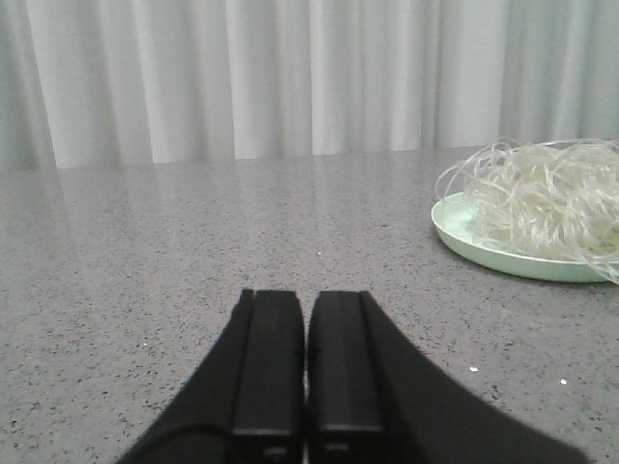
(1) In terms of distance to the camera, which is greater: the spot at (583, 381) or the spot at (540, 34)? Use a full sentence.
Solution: Of the spot at (583, 381) and the spot at (540, 34), the camera is farther from the spot at (540, 34).
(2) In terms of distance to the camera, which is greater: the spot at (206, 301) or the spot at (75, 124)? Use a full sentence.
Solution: Of the spot at (206, 301) and the spot at (75, 124), the camera is farther from the spot at (75, 124).
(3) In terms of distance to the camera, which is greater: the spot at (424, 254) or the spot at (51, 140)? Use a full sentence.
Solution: Of the spot at (424, 254) and the spot at (51, 140), the camera is farther from the spot at (51, 140).
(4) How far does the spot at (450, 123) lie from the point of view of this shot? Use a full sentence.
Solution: The spot at (450, 123) is at a depth of 31.8 inches.
